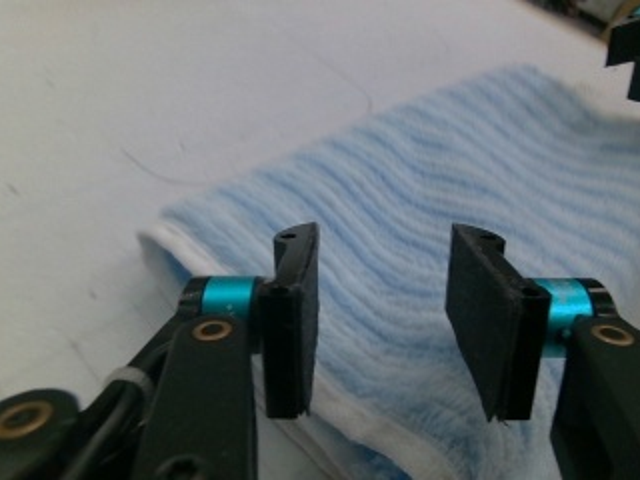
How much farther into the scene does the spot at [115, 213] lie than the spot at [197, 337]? 98 mm
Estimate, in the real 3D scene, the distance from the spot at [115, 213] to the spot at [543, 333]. 150 mm
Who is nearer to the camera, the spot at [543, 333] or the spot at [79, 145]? The spot at [543, 333]
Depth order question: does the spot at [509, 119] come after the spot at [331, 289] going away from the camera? Yes
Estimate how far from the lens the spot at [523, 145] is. 238 mm
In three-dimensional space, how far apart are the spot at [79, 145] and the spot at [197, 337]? 154 mm
